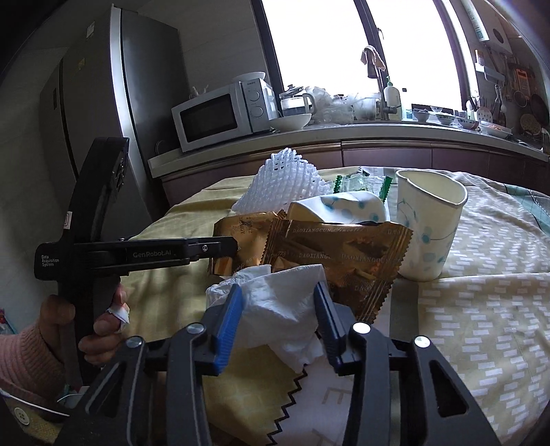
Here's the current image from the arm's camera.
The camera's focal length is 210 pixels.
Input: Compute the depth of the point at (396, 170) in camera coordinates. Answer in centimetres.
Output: 35.1
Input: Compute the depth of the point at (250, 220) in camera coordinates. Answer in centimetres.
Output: 19.0
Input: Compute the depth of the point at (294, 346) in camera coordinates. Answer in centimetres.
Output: 10.9
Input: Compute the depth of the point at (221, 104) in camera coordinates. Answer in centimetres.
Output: 74.6
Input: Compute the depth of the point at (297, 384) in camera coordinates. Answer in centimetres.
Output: 10.3
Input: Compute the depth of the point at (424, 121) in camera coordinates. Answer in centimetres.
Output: 86.1
